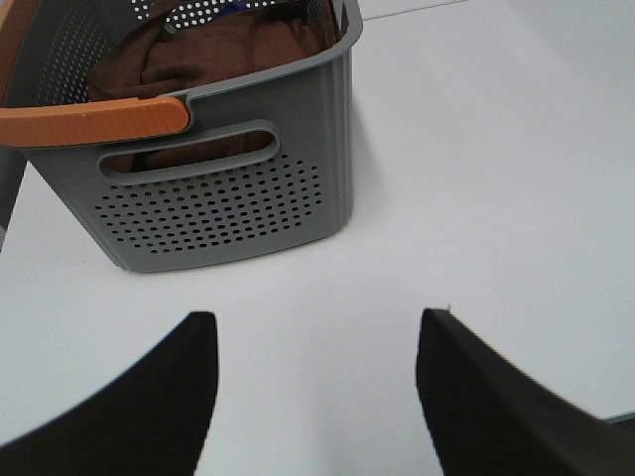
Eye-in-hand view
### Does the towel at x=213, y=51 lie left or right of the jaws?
left

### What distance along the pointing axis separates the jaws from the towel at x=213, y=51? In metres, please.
roughly 0.368 metres

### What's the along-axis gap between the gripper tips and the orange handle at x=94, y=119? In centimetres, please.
roughly 19.1 centimetres

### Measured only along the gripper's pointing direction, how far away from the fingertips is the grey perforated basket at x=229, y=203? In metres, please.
roughly 0.254 metres

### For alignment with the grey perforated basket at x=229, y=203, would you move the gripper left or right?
left

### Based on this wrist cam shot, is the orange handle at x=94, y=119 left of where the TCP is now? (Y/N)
Y

